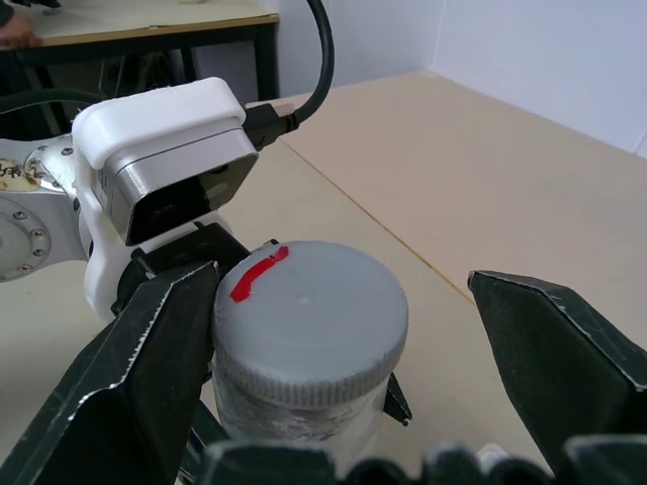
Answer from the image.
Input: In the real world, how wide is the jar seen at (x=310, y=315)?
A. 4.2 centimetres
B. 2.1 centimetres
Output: A
